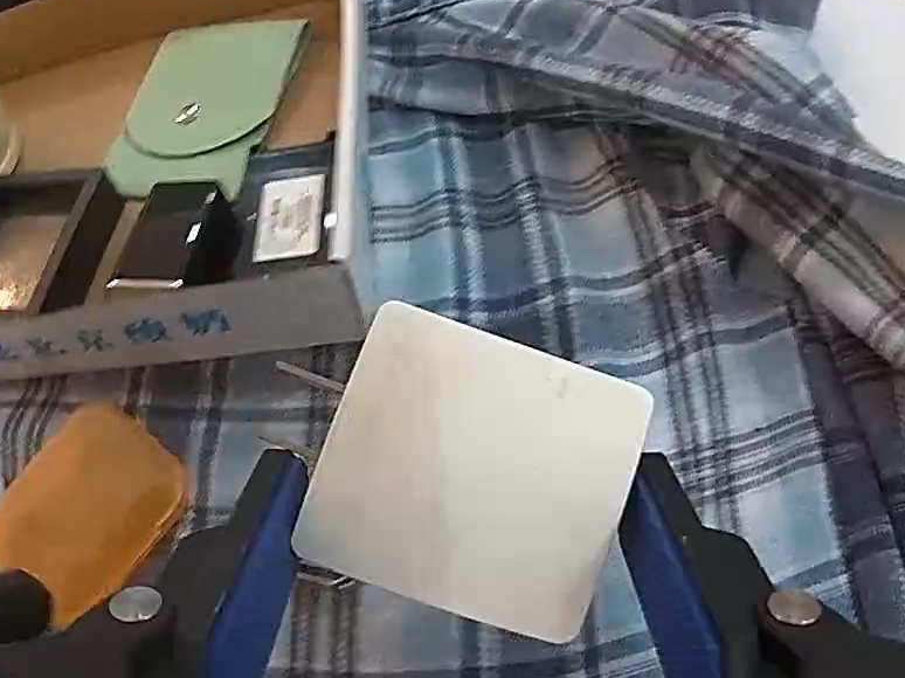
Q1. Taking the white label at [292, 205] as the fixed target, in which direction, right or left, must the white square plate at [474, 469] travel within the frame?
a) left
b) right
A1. a

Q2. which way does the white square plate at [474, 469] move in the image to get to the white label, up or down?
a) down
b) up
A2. b

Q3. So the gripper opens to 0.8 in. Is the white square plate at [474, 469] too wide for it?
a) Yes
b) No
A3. a

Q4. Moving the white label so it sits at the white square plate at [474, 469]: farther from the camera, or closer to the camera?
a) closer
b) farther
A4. a

